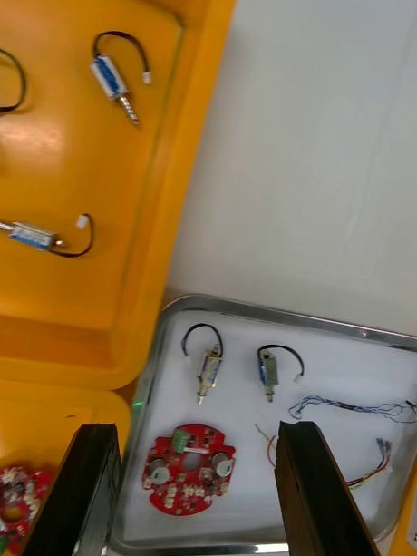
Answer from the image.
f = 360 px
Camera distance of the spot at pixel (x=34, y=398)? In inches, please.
The depth is 9.5in.

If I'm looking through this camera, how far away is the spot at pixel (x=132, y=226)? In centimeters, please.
Somewhere near 30.1cm.

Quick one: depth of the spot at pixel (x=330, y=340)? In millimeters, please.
Somewhere near 385mm.

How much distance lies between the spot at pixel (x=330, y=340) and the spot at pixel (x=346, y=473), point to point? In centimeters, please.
17.4cm

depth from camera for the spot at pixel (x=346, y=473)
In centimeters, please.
Somewhere near 42.9cm.

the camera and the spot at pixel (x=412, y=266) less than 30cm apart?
no

